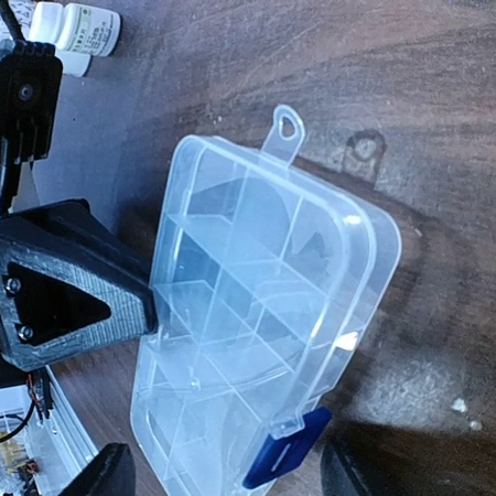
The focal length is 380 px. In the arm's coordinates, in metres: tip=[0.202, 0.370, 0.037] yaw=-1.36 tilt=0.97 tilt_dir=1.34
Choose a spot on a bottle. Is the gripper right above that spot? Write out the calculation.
Bottle: pixel (73, 27)
Going straight down, the gripper lands at: (238, 457)
Gap right in the image ≈ -0.117 m
Gap up in the image ≈ 0.183 m
Image right, in the arm's axes = (cos(yaw), sin(yaw)) = (cos(-1.36), sin(-1.36)) = (0.209, -0.978)
Image up, in the arm's axes = (-sin(yaw), cos(yaw)) = (0.978, 0.209)
Move = gap right × image right + gap up × image up = -0.117 × (0.209, -0.978) + 0.183 × (0.978, 0.209) = (0.155, 0.153) m
Target = tip + move = (0.202, 0.370) + (0.155, 0.153) = (0.357, 0.523) m
Length of the move = √(0.155² + 0.153²) = 0.218 m
Lined up (within 0.02 m)? 0.218 ≥ 0.02, so no
